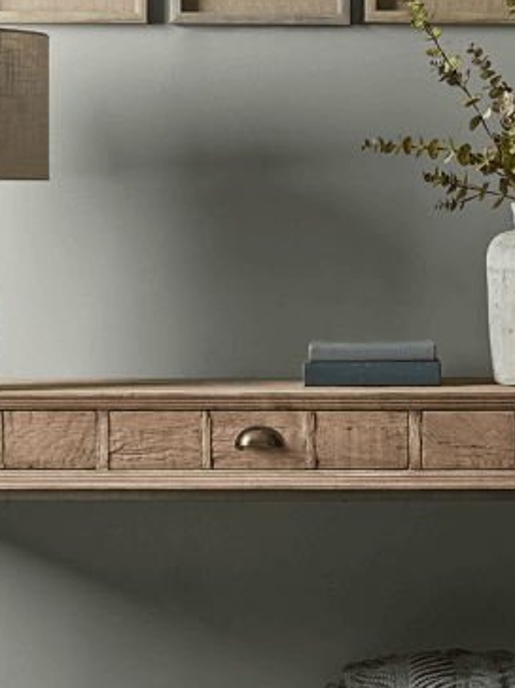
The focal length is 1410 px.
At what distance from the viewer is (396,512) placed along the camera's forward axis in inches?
114

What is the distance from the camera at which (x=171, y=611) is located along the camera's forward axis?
9.46ft

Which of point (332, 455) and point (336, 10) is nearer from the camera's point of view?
point (332, 455)

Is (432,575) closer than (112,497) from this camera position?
No

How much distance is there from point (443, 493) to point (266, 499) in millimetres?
301

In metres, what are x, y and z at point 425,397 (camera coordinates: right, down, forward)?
(0.28, 0.09, 2.39)

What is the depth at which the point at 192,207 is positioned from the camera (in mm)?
2872

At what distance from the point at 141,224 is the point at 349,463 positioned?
761 millimetres

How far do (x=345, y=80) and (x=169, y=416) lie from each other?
0.86m

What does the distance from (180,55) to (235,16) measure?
0.14 m

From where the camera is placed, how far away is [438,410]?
7.84 feet

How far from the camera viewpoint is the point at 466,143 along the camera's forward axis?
283 cm

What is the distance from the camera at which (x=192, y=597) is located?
2.88 m

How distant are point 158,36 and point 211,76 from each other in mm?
133

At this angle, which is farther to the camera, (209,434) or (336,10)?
(336,10)

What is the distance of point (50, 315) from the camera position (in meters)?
2.87

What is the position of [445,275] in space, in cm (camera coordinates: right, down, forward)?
(38, -14, 287)

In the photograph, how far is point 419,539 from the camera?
9.45ft

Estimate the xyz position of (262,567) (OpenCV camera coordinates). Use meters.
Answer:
(0.01, 0.46, 2.88)

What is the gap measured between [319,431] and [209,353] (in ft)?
1.76

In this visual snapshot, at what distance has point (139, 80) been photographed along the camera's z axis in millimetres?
2849
